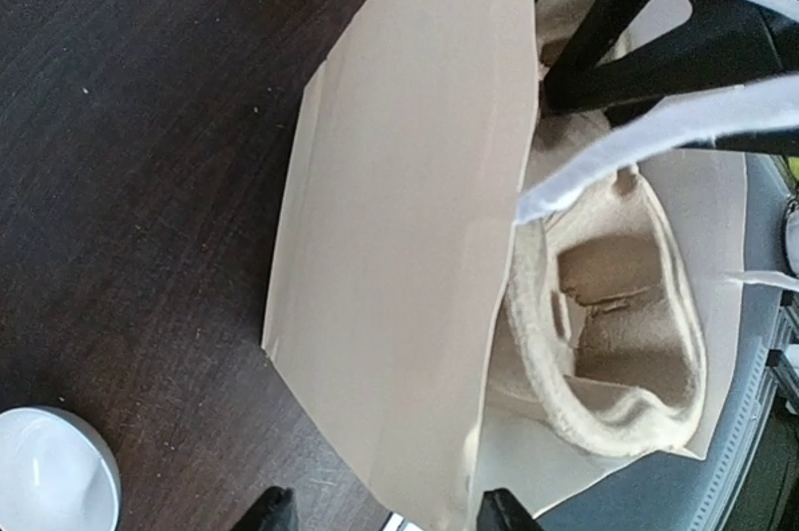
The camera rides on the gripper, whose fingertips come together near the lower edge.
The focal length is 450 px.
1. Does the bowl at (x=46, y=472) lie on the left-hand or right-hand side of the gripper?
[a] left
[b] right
[a]
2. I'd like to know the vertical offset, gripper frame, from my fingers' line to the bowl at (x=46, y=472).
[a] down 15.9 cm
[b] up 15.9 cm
[a]
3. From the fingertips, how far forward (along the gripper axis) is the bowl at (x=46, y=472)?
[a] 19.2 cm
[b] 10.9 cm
[b]
